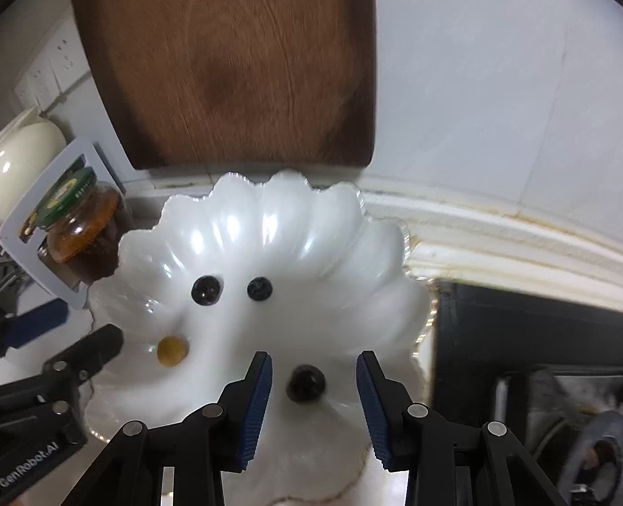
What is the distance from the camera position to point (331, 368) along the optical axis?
194 mm

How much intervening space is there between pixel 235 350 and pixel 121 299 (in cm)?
12.5

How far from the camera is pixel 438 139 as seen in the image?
20.2cm

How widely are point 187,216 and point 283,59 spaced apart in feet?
0.579

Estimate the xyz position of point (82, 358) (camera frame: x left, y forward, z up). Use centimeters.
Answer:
(10.3, 8.5, -4.3)

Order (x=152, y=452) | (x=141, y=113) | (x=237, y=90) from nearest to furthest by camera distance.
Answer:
1. (x=152, y=452)
2. (x=237, y=90)
3. (x=141, y=113)

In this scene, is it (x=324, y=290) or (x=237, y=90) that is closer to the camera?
(x=237, y=90)

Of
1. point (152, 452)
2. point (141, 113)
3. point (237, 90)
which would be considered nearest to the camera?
point (152, 452)

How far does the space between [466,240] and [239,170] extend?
0.811 feet

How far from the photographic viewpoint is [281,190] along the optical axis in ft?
0.860

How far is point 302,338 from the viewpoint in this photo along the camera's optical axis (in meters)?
0.216

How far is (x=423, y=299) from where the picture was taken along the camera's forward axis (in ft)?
0.526

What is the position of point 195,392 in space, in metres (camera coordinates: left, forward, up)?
(0.096, 0.192, -0.112)

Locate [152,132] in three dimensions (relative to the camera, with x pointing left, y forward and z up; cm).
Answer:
(15.6, 22.4, 12.5)

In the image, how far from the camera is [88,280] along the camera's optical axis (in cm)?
22.6

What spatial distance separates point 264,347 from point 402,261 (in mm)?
128

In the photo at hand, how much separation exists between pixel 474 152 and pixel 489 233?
89 millimetres

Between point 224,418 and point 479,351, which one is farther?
point 479,351

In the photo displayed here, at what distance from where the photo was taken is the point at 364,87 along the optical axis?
15.7cm

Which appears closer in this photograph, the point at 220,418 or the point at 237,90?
the point at 220,418

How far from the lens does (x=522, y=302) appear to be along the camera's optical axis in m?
0.209

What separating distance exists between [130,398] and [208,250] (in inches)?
6.35

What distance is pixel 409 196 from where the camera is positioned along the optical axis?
25.7 centimetres
